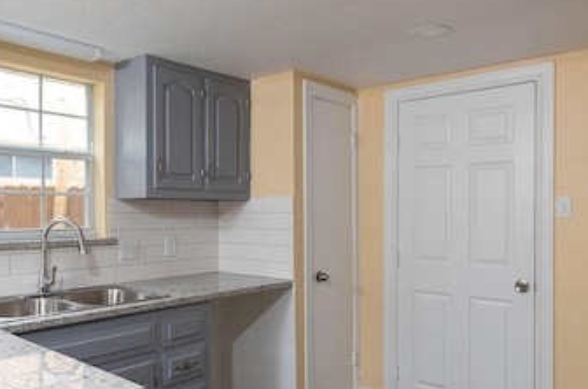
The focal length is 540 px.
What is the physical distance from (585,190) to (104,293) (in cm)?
254

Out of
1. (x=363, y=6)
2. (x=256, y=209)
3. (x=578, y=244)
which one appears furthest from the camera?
(x=256, y=209)

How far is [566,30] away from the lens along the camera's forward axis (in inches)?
100

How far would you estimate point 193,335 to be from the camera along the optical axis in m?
2.60

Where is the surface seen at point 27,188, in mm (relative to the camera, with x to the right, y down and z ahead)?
(-1375, -23, 2805)

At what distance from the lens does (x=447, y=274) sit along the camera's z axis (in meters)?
3.22

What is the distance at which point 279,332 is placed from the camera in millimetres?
3229

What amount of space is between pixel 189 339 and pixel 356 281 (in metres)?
1.39

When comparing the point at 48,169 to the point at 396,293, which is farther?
the point at 396,293

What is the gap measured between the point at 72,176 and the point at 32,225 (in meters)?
0.35

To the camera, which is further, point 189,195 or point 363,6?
point 189,195

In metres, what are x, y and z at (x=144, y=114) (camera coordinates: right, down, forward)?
(-0.79, -0.41, 2.91)

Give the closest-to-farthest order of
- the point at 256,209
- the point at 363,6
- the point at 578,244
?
the point at 363,6 → the point at 578,244 → the point at 256,209

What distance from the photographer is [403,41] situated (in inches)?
106

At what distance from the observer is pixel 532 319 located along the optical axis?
2.89 metres

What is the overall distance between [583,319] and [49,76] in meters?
3.02

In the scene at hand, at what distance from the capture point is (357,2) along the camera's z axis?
88.6 inches

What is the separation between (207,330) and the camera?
2673mm

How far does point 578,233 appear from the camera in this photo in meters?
2.80

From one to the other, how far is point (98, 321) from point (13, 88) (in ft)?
4.36

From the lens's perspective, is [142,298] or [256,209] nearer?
[142,298]

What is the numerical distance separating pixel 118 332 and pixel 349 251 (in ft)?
5.69

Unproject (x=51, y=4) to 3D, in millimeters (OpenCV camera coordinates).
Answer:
(-968, -748, 2245)
